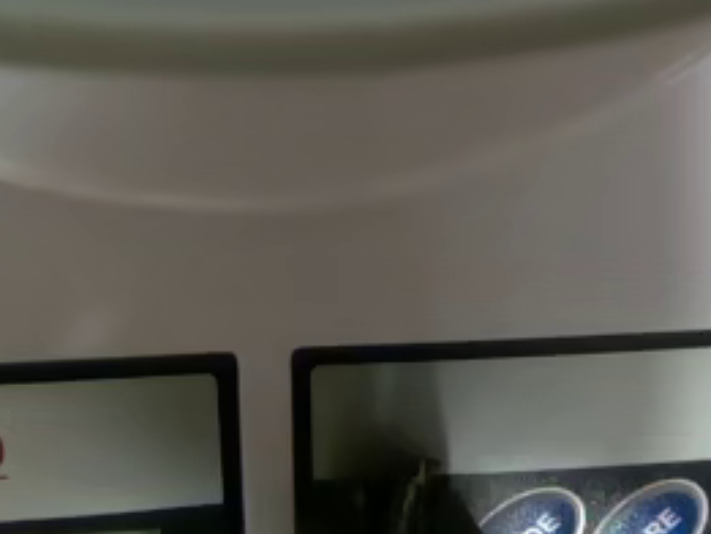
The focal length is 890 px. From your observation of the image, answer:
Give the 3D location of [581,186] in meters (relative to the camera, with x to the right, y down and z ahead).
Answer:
(0.023, -0.008, 0.090)

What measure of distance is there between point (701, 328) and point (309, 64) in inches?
1.97

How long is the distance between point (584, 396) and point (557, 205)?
0.069 ft

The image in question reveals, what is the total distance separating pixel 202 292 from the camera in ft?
0.290

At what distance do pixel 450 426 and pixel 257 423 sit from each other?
2.0 centimetres

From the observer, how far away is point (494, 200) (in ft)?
0.293

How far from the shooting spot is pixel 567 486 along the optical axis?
0.097 metres

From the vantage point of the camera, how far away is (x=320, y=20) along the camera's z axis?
0.080m

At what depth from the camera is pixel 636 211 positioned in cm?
9.1

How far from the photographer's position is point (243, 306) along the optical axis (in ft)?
0.292

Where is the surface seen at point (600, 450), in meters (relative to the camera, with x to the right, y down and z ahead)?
(0.027, 0.020, 0.096)

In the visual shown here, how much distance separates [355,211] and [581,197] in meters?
0.023

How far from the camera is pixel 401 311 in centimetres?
9.1

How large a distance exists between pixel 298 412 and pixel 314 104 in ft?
0.103

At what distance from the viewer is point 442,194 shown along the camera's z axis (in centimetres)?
8.9

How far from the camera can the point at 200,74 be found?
3.26 inches

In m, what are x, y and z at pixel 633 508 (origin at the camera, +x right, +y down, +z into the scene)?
(0.031, 0.027, 0.099)
